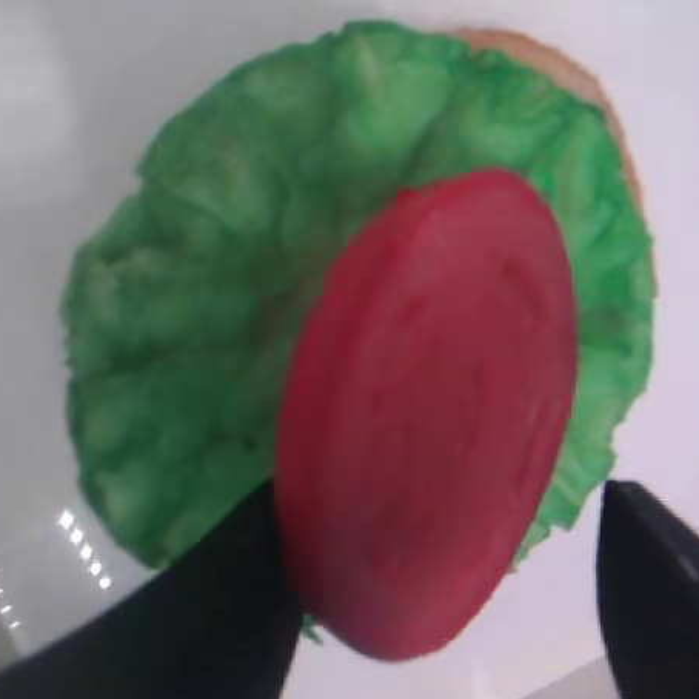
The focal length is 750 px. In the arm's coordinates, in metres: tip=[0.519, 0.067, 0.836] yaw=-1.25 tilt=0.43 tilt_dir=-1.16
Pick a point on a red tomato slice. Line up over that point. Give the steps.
Red tomato slice: pixel (433, 408)
Going straight down, the gripper lands at: (454, 508)
Gap right in the image ≈ -0.005 m
Gap up in the image ≈ 0.020 m
Image right, in the arm's axes = (cos(yaw), sin(yaw)) = (cos(-1.25), sin(-1.25)) = (0.315, -0.949)
Image up, in the arm's axes = (-sin(yaw), cos(yaw)) = (0.949, 0.315)
Move = gap right × image right + gap up × image up = -0.005 × (0.315, -0.949) + 0.020 × (0.949, 0.315) = (0.017, 0.011) m
Goal = tip + move = (0.519, 0.067) + (0.017, 0.011) = (0.536, 0.078) m
Length of the move = √(0.017² + 0.011²) = 0.02025 m
Already lined up (within 0.02 m)? 0.02025 ≥ 0.02, so no
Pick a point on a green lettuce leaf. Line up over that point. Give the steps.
Green lettuce leaf: pixel (200, 308)
Going straight down, the gripper lands at: (454, 508)
Gap right in the image ≈ -0.032 m
Gap up in the image ≈ 0.030 m
Image right, in the arm's axes = (cos(yaw), sin(yaw)) = (cos(-1.25), sin(-1.25)) = (0.315, -0.949)
Image up, in the arm's axes = (-sin(yaw), cos(yaw)) = (0.949, 0.315)
Move = gap right × image right + gap up × image up = -0.032 × (0.315, -0.949) + 0.030 × (0.949, 0.315) = (0.018, 0.040) m
Goal = tip + move = (0.519, 0.067) + (0.018, 0.040) = (0.537, 0.107) m
Length of the move = √(0.018² + 0.040²) = 0.044 m
Already lined up (within 0.02 m)? 0.044 ≥ 0.02, so no
